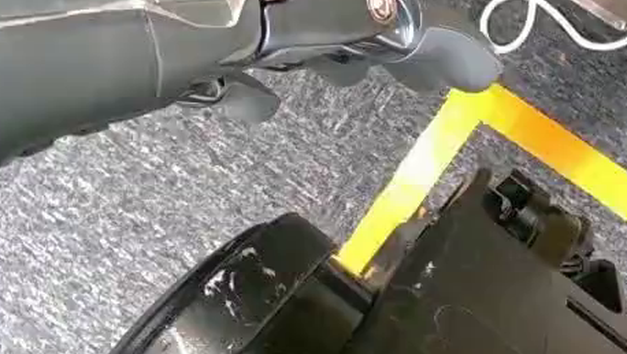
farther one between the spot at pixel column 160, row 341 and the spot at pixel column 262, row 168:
The spot at pixel column 262, row 168
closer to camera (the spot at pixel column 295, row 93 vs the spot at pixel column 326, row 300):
The spot at pixel column 326, row 300
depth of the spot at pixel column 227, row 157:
68.6 centimetres
